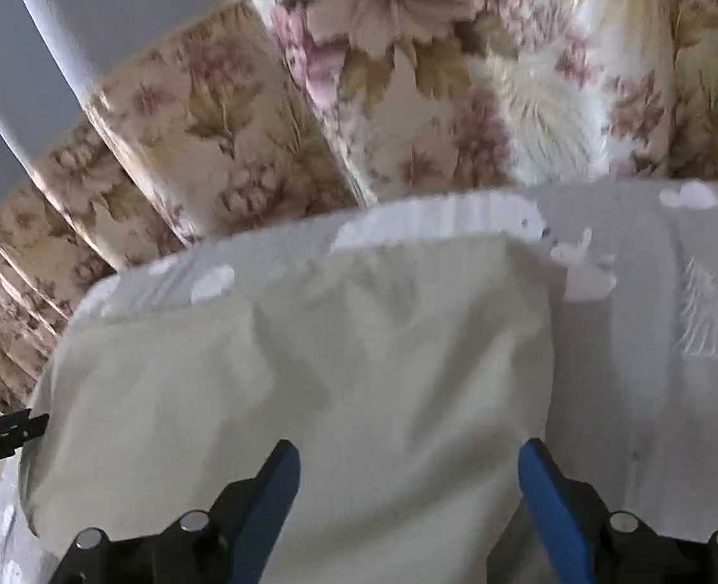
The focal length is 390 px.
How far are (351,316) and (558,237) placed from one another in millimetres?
155

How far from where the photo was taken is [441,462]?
0.137 meters

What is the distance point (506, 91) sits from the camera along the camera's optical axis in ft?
1.090

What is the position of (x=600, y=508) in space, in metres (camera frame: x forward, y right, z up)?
(0.067, 0.055, -0.049)

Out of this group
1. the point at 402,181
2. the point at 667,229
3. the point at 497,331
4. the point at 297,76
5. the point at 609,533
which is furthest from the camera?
the point at 402,181

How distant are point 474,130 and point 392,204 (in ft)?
0.450

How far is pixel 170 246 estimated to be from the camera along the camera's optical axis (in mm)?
614

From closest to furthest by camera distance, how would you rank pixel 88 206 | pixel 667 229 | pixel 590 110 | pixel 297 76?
pixel 667 229
pixel 590 110
pixel 297 76
pixel 88 206

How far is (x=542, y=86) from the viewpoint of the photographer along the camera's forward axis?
0.945 feet

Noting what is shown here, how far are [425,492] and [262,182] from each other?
435 mm

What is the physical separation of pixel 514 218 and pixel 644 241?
0.322ft

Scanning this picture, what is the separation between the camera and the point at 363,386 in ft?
0.568

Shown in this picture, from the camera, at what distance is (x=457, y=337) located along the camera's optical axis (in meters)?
0.166

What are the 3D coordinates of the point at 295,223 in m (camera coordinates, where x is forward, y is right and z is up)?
(0.398, -0.066, 0.070)

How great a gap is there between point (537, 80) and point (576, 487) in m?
0.337

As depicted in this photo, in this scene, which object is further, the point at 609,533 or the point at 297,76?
the point at 297,76

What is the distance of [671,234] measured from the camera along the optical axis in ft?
0.665

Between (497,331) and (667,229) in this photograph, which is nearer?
(497,331)

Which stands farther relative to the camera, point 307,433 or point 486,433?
point 307,433

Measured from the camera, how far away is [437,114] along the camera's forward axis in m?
0.362

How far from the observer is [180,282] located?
1.405 feet

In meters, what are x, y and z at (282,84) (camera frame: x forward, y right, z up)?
(0.413, -0.096, 0.246)

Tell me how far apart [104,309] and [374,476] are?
54.6cm
